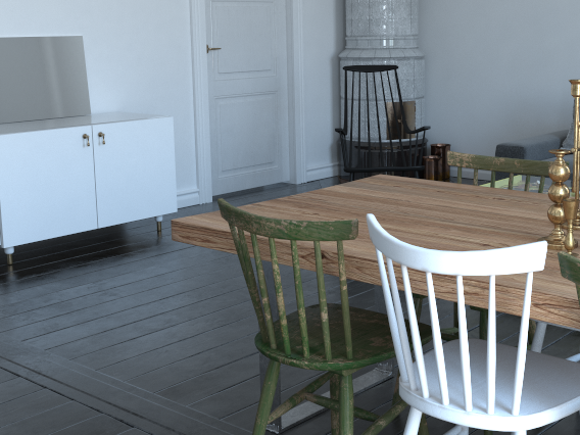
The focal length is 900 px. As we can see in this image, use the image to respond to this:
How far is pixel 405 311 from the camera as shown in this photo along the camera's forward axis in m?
4.05

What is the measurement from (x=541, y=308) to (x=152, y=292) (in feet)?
9.41

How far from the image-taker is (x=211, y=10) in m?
6.59

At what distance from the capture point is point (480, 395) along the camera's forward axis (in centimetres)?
204

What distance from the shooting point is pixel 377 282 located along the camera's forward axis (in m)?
2.17

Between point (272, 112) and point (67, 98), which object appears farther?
point (272, 112)

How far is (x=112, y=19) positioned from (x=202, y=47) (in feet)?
2.52

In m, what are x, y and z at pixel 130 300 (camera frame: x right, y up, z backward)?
(-0.76, -0.39, -4.35)

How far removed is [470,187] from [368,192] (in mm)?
358

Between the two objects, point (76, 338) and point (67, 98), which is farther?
point (67, 98)

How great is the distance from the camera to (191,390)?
3.26m

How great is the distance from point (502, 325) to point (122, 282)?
196 cm

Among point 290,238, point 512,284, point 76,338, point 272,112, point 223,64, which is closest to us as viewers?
point 512,284

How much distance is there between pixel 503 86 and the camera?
7.11 meters

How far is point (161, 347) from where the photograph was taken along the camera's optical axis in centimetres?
371

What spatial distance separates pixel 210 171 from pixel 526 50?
8.63 feet

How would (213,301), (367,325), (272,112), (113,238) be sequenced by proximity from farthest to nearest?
(272,112), (113,238), (213,301), (367,325)

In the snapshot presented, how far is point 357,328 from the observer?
8.25ft

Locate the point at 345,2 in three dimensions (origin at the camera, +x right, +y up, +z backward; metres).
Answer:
(0.48, 1.83, -7.59)

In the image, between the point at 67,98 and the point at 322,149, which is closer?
the point at 67,98

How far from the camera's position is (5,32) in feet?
17.7

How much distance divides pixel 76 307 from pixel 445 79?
168 inches

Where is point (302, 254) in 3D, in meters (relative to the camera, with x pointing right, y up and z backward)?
(0.03, -0.10, -2.32)
